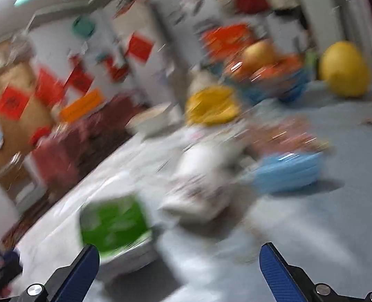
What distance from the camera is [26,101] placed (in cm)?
188.4

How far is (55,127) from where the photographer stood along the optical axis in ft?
5.501

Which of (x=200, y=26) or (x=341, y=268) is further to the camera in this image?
(x=200, y=26)

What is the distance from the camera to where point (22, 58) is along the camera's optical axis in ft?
5.803

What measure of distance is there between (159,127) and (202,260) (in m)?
0.410

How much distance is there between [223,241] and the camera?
7.07 inches

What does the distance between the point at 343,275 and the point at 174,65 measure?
53.8cm

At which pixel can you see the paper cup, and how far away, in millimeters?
(200,179), 208 millimeters

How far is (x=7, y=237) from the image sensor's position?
143.2 centimetres

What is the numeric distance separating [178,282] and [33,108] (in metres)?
2.575

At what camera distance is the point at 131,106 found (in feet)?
6.493

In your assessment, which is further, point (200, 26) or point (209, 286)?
point (200, 26)

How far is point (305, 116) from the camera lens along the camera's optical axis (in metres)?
0.354

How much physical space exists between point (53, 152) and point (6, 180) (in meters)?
0.816

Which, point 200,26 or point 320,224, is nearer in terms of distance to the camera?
point 320,224

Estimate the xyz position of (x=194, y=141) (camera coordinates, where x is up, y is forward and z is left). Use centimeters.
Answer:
(1.8, 41.7, -1.7)

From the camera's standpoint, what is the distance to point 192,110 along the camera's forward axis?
0.473 meters

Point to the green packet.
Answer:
[112,225]

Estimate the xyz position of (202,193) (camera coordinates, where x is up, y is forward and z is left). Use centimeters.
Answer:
(-4.0, 19.8, -1.5)
